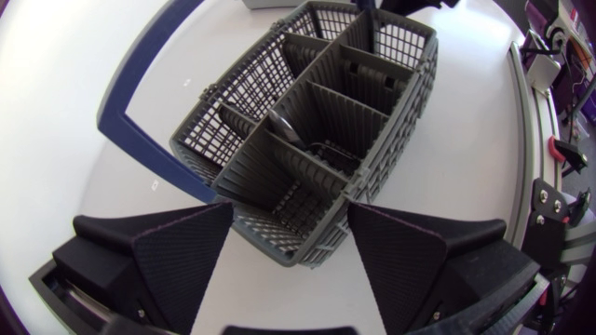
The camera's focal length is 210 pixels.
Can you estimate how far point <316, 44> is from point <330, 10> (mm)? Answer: 61
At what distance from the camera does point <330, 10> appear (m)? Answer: 0.202
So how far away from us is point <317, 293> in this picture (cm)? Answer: 18.4
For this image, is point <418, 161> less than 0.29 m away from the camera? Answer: Yes
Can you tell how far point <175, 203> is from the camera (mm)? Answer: 289
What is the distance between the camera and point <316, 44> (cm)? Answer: 19.1
